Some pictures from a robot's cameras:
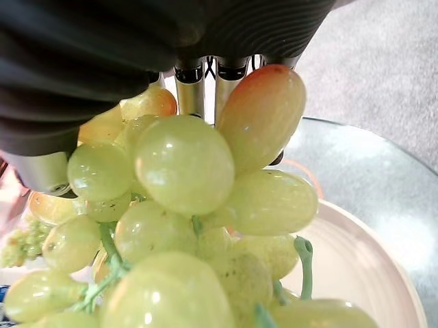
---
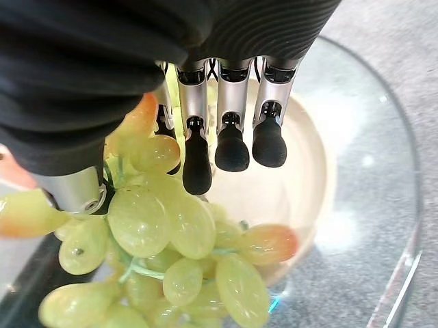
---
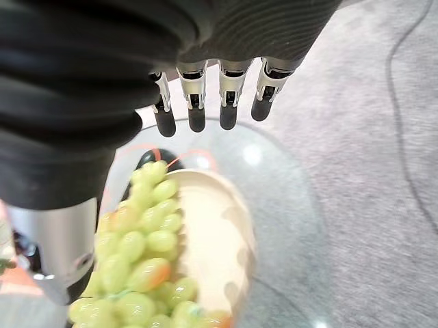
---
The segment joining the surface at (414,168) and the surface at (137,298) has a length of 0.651m.
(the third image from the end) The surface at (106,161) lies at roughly 0.073m from the camera.
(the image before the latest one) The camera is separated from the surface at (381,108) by 0.544m.
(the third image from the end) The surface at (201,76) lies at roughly 0.107m from the camera.
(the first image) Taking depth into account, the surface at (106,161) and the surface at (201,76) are 0.064m apart.
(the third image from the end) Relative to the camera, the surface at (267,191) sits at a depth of 0.072m.
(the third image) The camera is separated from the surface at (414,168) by 0.515m.
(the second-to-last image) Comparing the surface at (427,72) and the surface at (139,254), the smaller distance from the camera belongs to the surface at (139,254).
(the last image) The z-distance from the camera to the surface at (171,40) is 0.062m.
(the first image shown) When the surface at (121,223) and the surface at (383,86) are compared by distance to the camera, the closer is the surface at (121,223).
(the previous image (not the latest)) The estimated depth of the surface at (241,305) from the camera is 0.094m.
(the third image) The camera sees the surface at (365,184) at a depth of 0.544m.
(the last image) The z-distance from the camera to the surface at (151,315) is 0.198m.
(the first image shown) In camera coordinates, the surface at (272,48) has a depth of 0.072m.
